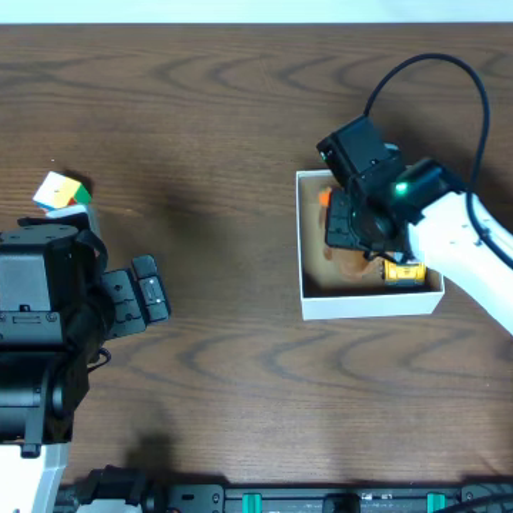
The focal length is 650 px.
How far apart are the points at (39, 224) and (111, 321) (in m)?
0.117
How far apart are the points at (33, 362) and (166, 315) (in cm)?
19.7
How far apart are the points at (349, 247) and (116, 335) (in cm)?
28.6
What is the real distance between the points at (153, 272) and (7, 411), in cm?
22.2
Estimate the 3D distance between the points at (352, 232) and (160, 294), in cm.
23.5
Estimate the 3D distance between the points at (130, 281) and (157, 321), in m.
0.055
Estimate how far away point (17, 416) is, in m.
0.429
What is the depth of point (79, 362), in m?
0.476
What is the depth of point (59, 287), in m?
0.493
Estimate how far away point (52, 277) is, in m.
0.481
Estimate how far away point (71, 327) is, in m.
0.519
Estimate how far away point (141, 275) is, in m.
0.628
